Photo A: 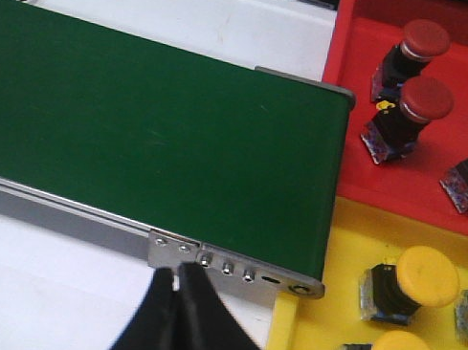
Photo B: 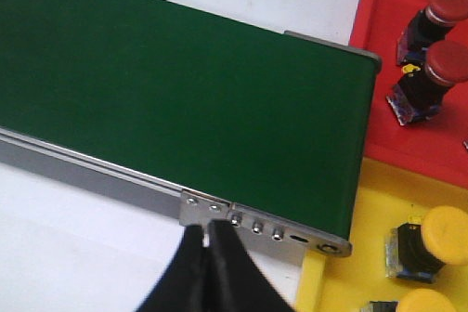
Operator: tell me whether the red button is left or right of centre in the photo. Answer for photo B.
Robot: Right.
